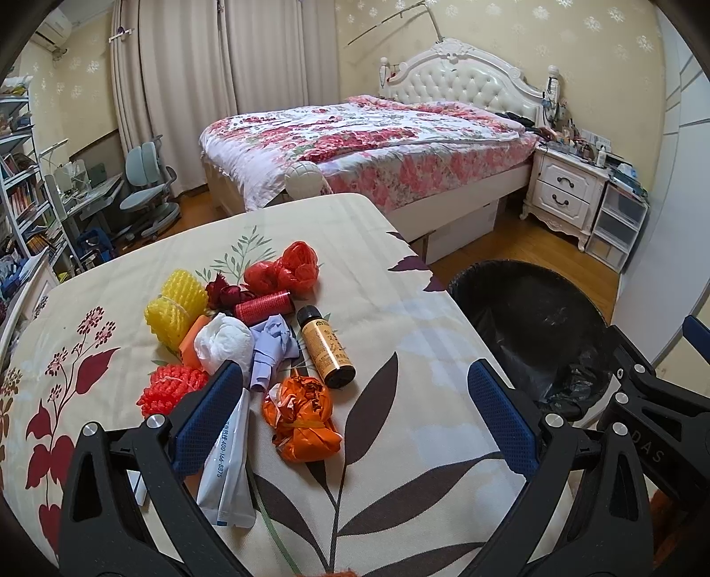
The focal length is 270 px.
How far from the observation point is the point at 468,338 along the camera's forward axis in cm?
22.1

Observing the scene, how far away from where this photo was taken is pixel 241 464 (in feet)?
0.408

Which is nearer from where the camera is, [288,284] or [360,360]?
[360,360]

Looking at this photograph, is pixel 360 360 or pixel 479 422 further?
pixel 360 360

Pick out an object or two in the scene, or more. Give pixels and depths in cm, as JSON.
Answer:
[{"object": "table", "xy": [400, 311], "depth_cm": 24.5}, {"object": "orange bag", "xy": [302, 413], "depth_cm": 13.9}, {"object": "white packet", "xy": [229, 471], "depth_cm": 11.5}, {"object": "brown bottle", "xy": [326, 346], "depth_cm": 18.9}, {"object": "paper wad", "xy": [224, 340], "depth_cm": 17.6}]

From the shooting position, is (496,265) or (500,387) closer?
(500,387)

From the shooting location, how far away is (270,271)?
9.63 inches

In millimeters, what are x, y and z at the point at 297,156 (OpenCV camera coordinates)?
(-157, -353, 672)

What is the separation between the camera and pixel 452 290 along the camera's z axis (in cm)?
35.6

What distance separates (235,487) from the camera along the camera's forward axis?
0.370ft

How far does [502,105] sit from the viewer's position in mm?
1599

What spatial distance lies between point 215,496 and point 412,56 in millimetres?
3190

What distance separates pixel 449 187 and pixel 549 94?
1.445 metres

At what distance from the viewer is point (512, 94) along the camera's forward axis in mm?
1485

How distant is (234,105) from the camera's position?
7.032 feet

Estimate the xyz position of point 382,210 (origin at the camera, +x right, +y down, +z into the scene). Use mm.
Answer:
(84, -242, 846)

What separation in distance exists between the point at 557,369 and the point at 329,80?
3.502m

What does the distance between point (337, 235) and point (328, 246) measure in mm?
28
